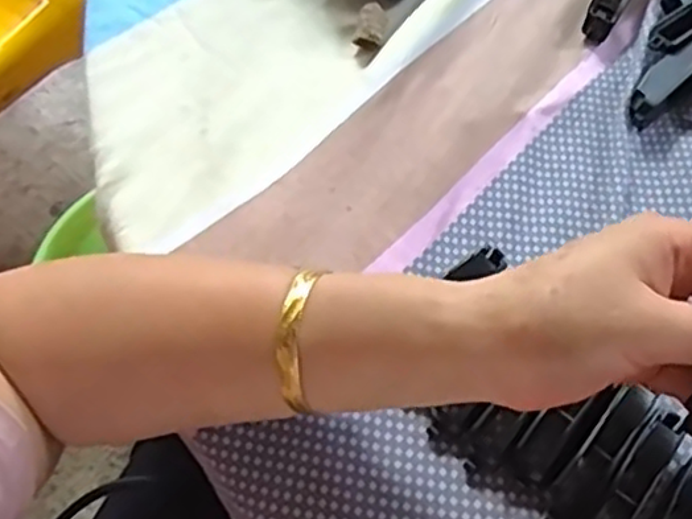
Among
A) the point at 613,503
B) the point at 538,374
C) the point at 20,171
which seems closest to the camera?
the point at 538,374

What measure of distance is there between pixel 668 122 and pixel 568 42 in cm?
7.7

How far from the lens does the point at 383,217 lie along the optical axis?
0.391 metres

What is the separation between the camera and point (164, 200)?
0.414 m

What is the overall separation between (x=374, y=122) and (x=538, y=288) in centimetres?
19.3

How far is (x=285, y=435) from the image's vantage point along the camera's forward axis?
13.52 inches

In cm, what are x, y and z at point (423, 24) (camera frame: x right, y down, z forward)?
(4.4, -13.2, 44.1)

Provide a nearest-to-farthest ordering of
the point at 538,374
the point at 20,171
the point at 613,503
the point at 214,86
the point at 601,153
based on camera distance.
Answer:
the point at 538,374 < the point at 613,503 < the point at 601,153 < the point at 214,86 < the point at 20,171

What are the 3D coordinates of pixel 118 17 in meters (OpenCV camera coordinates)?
(-0.132, -0.142, 0.487)

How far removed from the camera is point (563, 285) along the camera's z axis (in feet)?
0.812

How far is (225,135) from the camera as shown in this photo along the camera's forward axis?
433 millimetres

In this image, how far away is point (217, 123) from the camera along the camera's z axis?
436mm

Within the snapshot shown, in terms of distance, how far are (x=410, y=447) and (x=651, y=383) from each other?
0.107 metres

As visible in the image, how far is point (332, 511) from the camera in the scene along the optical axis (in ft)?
1.073

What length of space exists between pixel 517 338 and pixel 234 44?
0.286 m

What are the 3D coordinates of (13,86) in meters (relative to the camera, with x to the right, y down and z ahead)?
(-0.422, -0.223, 1.087)

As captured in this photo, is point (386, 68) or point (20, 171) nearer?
point (386, 68)

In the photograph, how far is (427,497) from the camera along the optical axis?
0.327 metres

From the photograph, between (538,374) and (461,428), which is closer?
(538,374)

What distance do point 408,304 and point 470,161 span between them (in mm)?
154

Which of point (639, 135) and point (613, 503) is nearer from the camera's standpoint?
point (613, 503)

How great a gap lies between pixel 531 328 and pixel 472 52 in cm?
23.6

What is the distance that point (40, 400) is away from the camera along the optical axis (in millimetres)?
316
